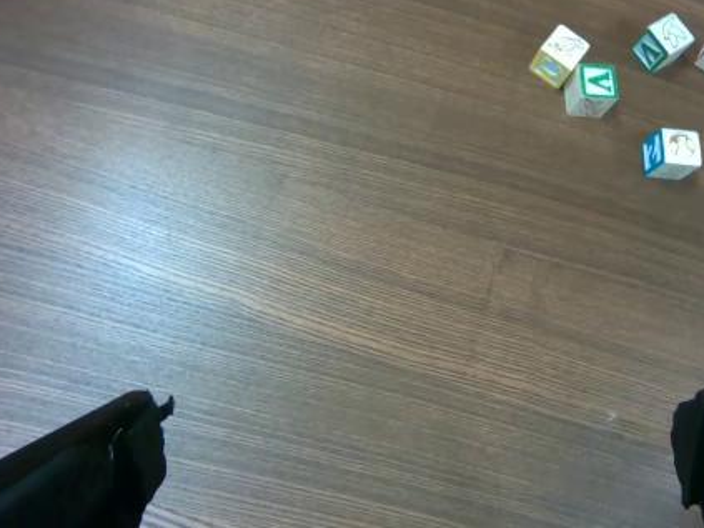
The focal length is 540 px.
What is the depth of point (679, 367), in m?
0.390
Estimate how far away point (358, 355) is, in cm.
36.1
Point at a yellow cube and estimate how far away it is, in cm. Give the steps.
Location: (565, 47)
Edges: (541, 79), (574, 35)
Apparent span = sqrt((574 - 541)^2 + (79 - 35)^2) = 55 px
True span: about 4.1 cm
Distance = focal length * true span / apparent span = 540 * 4.1 / 55 = 40.3 cm
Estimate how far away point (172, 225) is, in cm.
36.8
